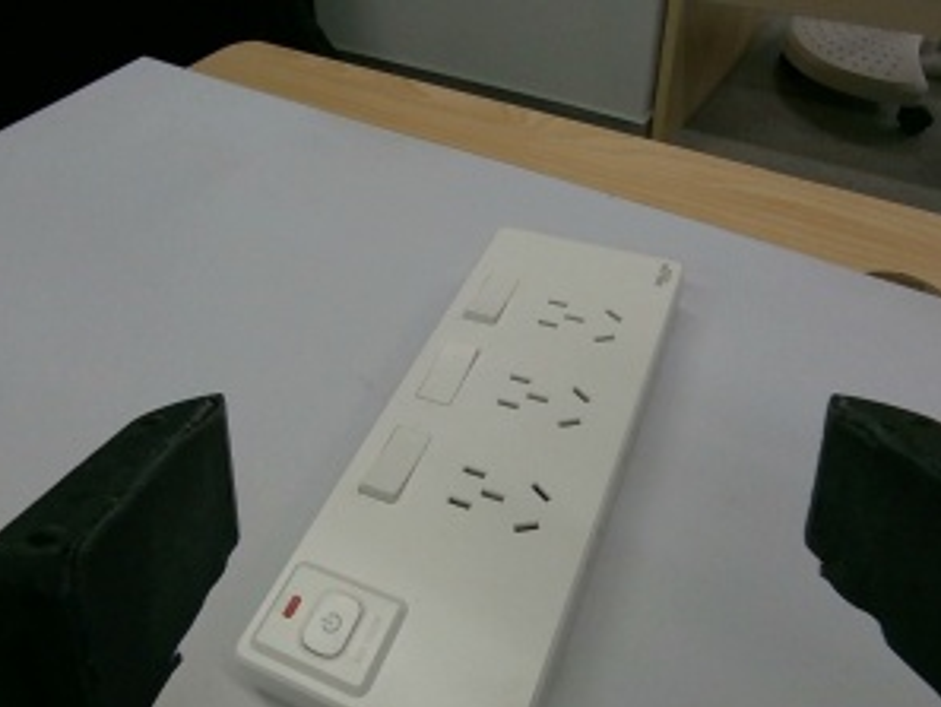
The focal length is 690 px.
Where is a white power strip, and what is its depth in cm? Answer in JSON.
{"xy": [407, 629], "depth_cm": 19.8}
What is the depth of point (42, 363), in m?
0.316
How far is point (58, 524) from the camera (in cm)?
6.4
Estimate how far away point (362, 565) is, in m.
0.212
